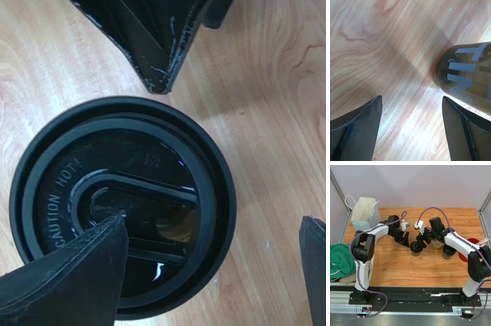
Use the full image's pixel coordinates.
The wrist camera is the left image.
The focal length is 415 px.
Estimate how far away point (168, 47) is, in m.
0.182
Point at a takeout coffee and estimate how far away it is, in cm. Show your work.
Position in the image: (121, 171)
Edge pixels: (30, 143), (222, 261)
Size in the image = √((222 − 30)² + (261 − 143)²) = 225 px
Actual size ≈ 8.3 cm
Distance from the camera = focal length × actual size ÷ size in the image = 415 × 8.3 ÷ 225 = 15.3 cm
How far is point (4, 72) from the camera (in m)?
0.264
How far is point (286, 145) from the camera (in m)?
0.263
